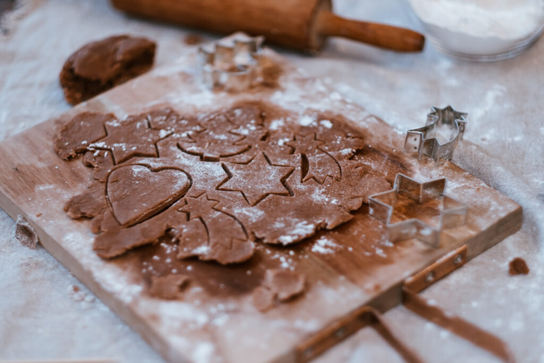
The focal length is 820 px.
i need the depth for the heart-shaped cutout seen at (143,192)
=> Its depth is about 63.4 centimeters.
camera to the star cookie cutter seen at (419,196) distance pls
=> 62.1 centimeters or so.
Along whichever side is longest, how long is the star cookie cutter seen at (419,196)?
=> It's 7.2 centimeters long.
